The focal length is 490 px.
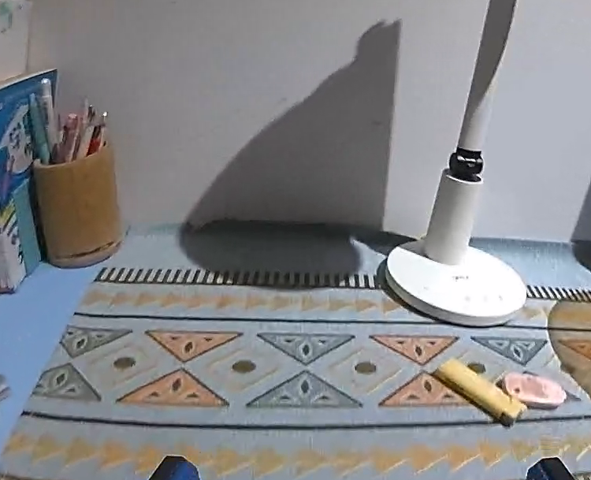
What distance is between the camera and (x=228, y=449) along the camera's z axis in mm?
299

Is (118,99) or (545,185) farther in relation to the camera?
(545,185)

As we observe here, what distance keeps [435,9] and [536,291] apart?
343mm

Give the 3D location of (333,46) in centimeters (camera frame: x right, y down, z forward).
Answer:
(3.5, -21.0, 49.5)

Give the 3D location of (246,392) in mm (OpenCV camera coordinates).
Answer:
(-38, 113, 349)

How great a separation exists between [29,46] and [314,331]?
461 millimetres

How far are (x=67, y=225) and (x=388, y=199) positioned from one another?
36.8 cm

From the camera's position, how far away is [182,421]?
0.318 meters

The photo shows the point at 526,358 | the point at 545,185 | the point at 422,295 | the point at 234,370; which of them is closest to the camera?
the point at 234,370

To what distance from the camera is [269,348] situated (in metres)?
0.397

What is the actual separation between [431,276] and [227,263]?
0.217m

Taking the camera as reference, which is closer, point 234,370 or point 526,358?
point 234,370

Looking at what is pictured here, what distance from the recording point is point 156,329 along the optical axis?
0.413 m

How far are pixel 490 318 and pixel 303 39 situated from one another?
347 millimetres

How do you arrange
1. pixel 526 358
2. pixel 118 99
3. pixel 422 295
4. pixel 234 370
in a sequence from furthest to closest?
pixel 118 99 > pixel 422 295 > pixel 526 358 > pixel 234 370

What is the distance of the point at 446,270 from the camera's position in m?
0.504

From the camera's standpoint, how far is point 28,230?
48.0cm

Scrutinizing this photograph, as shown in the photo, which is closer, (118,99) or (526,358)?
(526,358)

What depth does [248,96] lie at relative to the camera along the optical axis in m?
0.519

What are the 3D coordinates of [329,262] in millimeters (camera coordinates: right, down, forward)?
(38, 24, 536)

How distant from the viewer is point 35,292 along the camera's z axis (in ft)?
1.495

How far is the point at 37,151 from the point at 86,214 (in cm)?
9.2

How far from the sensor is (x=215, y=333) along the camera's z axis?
411 millimetres
